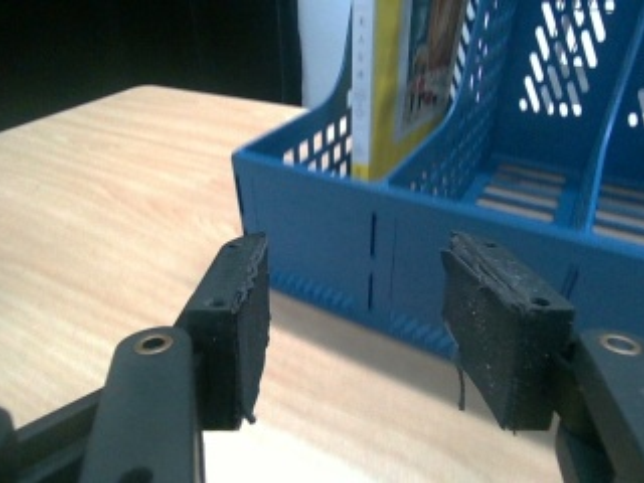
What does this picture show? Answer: A robot gripper's two dark jaws are open in front of a plastic desk organizer with a book standing in one of its compartments, on a wood-grain table.
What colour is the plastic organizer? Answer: Blue
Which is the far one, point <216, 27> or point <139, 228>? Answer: Point <216, 27>.
